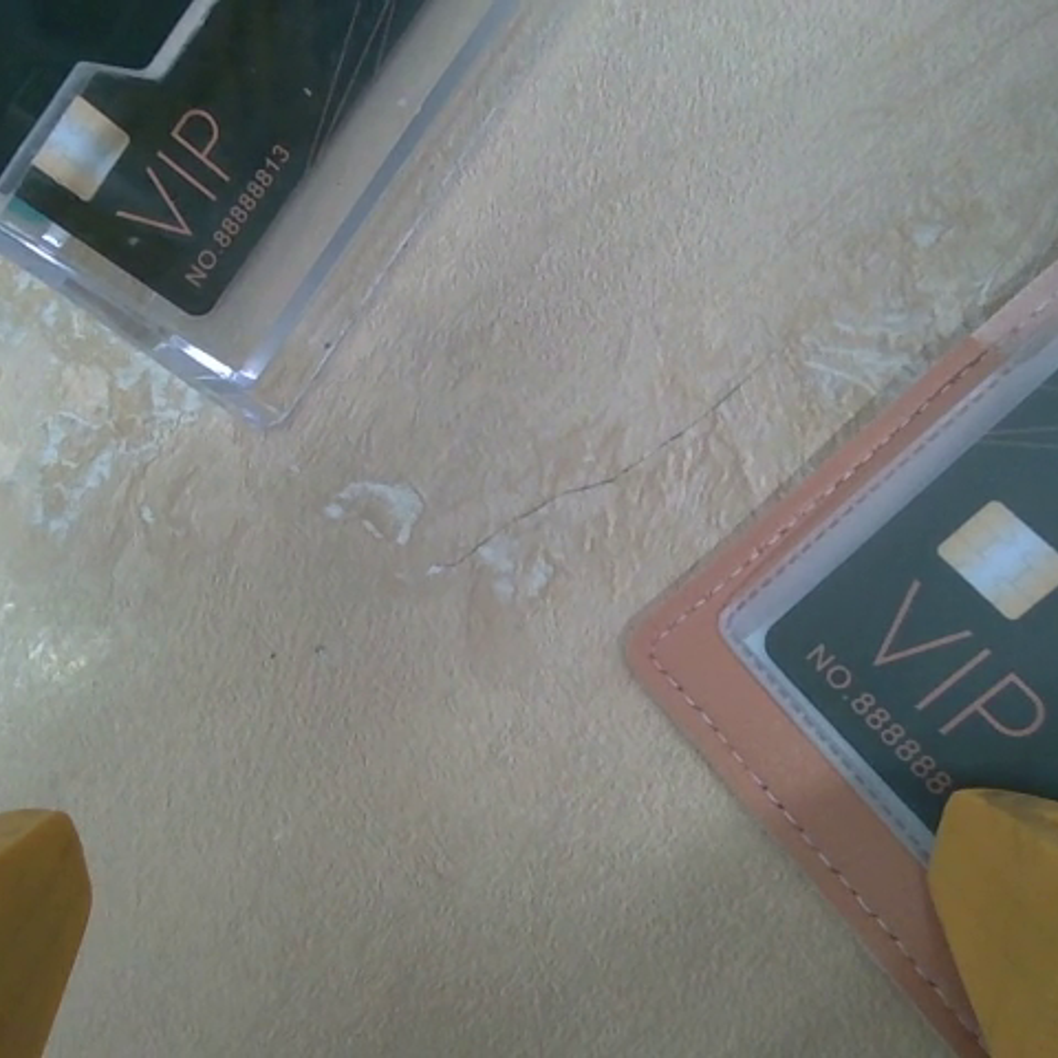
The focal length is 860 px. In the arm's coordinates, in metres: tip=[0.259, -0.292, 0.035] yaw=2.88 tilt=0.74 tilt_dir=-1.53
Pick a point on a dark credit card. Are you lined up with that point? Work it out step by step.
Dark credit card: pixel (1010, 640)
Spot straight below the gripper: (539, 822)
Offset right in the image ≈ 0.056 m
Offset up in the image ≈ 0.021 m
Image right, in the arm's axes = (cos(yaw), sin(yaw)) = (cos(2.88), sin(2.88)) = (-0.966, 0.259)
Image up, in the arm's axes = (-sin(yaw), cos(yaw)) = (-0.259, -0.966)
Move = offset right × image right + offset up × image up = 0.056 × (-0.966, 0.259) + 0.021 × (-0.259, -0.966) = (-0.060, -0.006) m
Target = tip + move = (0.259, -0.292) + (-0.060, -0.006) = (0.199, -0.298) m
Distance to move = √((-0.060)² + (-0.006)²) = 0.060 m
Lined up (within 0.02 m)? 0.060 ≥ 0.02, so no
